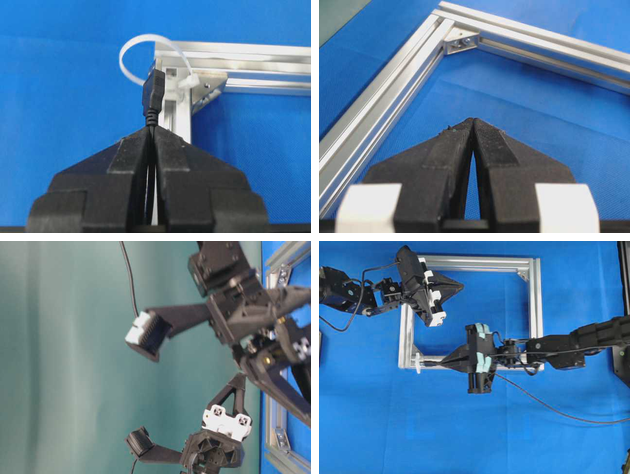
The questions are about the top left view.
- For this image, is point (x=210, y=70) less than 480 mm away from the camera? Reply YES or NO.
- YES
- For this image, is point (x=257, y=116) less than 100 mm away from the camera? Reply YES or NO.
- NO
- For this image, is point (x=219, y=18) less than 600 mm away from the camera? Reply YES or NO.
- YES
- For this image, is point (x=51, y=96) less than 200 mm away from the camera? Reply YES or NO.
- NO
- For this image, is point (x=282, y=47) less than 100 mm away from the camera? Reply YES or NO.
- NO
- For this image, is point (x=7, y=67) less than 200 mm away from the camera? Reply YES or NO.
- NO
